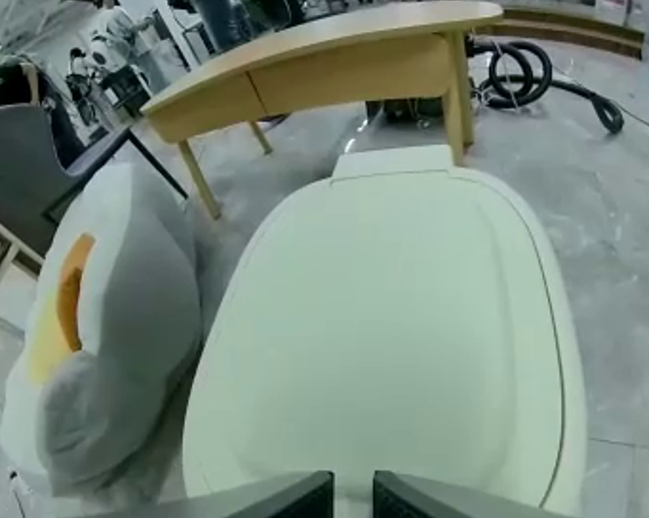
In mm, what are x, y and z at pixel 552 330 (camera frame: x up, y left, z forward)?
(-29, -111, 111)

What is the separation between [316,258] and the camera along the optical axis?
17.4 cm

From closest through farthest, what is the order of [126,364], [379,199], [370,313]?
[370,313]
[379,199]
[126,364]

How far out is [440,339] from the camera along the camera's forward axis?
126 mm

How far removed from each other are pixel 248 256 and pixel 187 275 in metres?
0.427

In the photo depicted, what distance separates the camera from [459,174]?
0.205 m

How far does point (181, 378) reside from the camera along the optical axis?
2.042 feet

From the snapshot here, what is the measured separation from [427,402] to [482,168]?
0.902 metres

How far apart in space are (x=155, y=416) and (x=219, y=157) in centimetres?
132.6

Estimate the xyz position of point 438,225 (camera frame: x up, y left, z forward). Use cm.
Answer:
(2.3, -7.2, 17.7)

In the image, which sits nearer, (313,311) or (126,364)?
(313,311)

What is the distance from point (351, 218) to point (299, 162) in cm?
102.0

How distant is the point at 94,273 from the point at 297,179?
76.7 centimetres

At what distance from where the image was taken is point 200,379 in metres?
0.146

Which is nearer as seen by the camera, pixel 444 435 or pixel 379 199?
pixel 444 435

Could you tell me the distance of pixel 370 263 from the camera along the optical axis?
0.523 feet

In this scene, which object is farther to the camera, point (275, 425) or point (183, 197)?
point (183, 197)

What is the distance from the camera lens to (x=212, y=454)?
12.2 cm

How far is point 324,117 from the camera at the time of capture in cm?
140.1

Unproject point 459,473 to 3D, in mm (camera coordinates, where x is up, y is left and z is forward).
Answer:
(-88, -57, 89)

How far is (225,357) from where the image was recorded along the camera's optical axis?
0.491ft

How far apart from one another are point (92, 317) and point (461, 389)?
1.685 feet

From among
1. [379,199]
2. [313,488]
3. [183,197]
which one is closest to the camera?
[313,488]
